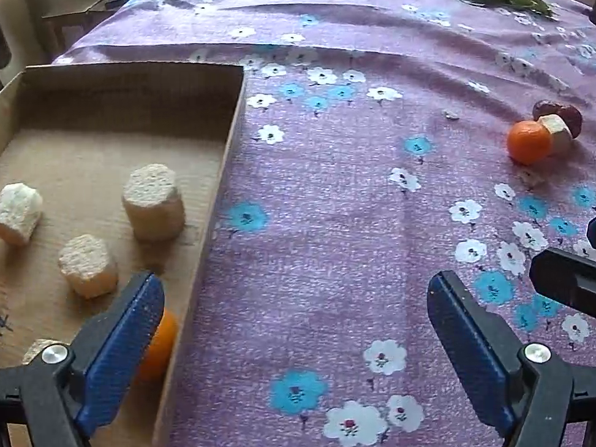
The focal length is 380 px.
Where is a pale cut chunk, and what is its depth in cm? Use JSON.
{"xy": [152, 198], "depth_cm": 17.8}
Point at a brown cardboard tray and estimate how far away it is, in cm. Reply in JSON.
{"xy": [67, 132], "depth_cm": 25.2}
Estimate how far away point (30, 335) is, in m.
0.145
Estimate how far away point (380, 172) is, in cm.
24.0
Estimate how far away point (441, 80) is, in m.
0.308
